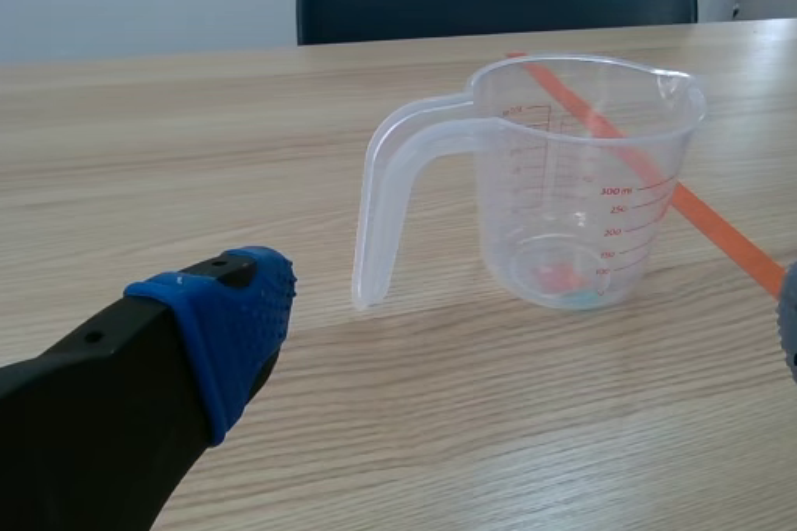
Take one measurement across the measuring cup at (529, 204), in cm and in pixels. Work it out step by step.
Actual size ≈ 10.8 cm
Opposite edges: (529, 301), (531, 56)
Size in pixels = √((531 - 529)² + (301 - 56)²) = 245 px
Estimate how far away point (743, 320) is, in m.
0.272
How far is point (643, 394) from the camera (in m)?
0.235
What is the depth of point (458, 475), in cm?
20.3
